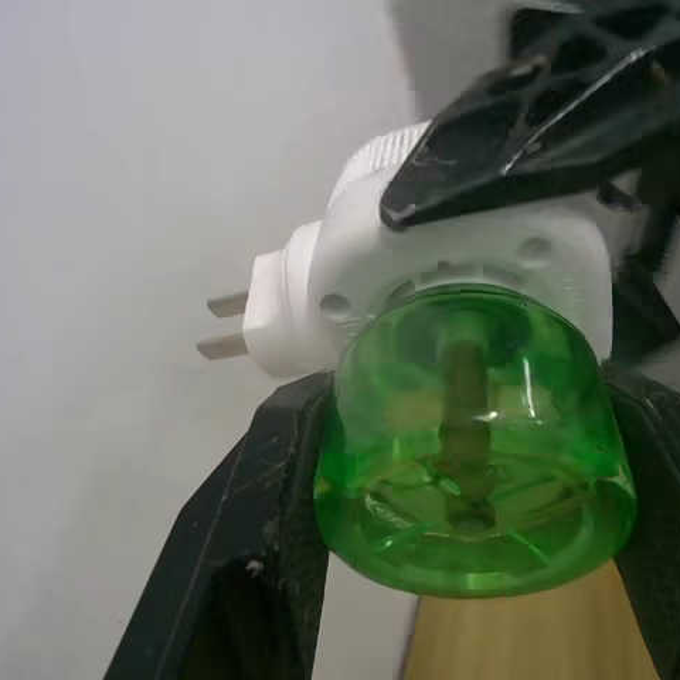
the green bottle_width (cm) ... 4.0
